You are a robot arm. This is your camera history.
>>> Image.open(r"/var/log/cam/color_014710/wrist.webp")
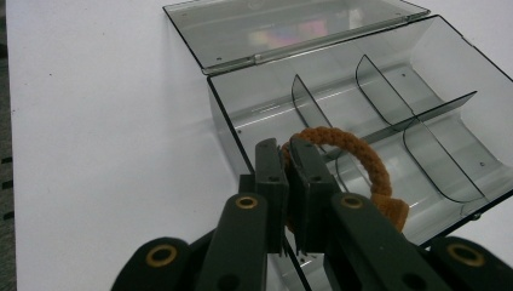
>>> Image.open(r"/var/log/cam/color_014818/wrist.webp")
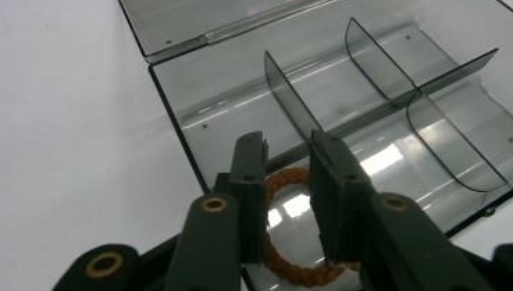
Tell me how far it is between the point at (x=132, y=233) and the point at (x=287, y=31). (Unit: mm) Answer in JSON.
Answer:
{"answer_mm": 132}
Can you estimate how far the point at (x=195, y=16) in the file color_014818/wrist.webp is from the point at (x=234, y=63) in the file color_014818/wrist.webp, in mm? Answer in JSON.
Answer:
{"answer_mm": 69}
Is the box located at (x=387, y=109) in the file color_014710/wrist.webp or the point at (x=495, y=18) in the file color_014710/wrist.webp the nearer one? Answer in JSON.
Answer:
{"answer": "box located at (x=387, y=109) in the file color_014710/wrist.webp"}
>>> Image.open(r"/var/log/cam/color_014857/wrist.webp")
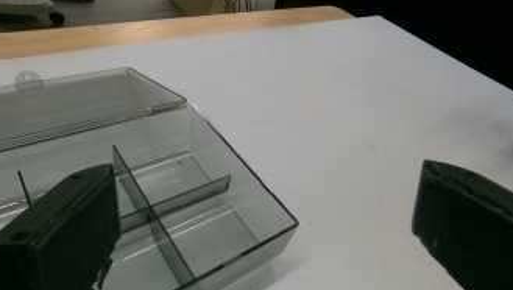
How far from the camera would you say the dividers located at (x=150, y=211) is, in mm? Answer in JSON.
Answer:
{"answer_mm": 197}
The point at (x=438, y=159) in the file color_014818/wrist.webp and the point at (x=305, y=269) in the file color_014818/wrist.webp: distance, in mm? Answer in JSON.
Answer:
{"answer_mm": 97}
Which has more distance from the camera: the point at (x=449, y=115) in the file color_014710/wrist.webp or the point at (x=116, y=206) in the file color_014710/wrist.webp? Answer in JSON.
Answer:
{"answer": "point at (x=449, y=115) in the file color_014710/wrist.webp"}
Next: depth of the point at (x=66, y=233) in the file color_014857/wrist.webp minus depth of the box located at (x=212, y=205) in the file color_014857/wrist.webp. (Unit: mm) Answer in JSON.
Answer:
{"answer_mm": -174}
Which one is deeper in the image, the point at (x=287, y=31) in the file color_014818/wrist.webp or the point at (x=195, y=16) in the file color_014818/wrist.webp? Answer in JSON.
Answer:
{"answer": "point at (x=195, y=16) in the file color_014818/wrist.webp"}
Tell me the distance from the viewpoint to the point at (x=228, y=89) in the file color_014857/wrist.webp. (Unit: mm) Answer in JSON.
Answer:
{"answer_mm": 359}
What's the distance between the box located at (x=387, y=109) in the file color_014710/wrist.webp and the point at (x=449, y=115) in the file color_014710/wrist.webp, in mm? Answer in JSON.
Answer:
{"answer_mm": 56}
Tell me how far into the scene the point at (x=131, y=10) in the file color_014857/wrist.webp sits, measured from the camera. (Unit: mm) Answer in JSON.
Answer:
{"answer_mm": 1791}
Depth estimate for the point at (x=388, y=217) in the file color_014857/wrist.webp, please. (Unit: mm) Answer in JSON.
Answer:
{"answer_mm": 275}
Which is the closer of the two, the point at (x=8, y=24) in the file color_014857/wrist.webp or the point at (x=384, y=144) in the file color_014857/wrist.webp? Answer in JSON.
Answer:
{"answer": "point at (x=384, y=144) in the file color_014857/wrist.webp"}
